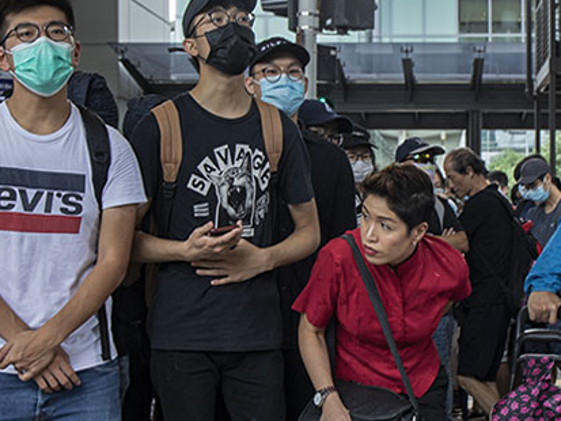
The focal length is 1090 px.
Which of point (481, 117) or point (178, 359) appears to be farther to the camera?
point (481, 117)

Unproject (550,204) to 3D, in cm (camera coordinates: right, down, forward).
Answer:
(245, -6, 973)

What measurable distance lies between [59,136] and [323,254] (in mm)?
996

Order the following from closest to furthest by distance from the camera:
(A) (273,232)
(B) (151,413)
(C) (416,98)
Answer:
(A) (273,232), (B) (151,413), (C) (416,98)

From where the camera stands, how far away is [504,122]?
86.4 ft

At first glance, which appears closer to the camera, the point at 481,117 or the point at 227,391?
the point at 227,391

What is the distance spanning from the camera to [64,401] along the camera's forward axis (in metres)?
3.56

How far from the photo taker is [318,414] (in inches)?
150

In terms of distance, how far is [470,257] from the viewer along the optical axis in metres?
7.25

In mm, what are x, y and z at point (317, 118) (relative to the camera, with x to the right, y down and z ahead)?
(190, -463, 5567)

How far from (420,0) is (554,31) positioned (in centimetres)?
1392

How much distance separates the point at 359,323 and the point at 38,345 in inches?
44.2

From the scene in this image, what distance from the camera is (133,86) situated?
2092 cm

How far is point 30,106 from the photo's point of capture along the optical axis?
11.9 feet

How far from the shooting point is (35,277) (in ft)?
11.5

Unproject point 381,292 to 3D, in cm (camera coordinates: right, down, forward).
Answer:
(36, 29, 388)

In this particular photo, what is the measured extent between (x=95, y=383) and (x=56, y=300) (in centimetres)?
31

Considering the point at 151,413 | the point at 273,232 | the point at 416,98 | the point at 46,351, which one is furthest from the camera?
the point at 416,98

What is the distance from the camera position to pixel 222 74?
3864 millimetres

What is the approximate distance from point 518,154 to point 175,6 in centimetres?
3230

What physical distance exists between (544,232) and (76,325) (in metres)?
6.89

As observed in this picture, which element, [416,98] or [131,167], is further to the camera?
[416,98]

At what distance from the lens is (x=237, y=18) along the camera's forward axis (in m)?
3.93
